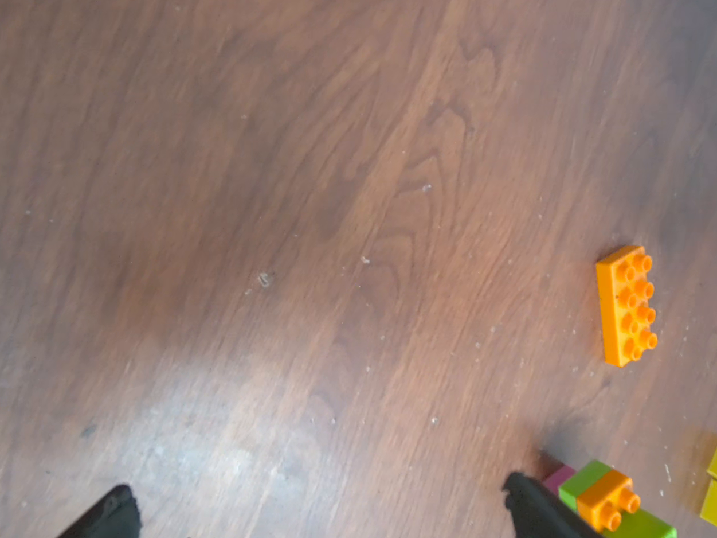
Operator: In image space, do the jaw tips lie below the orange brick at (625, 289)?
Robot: yes
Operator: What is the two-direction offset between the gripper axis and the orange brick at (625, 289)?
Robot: right: 0.179 m, down: 0.023 m
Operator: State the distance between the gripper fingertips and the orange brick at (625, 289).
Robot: 0.228 m
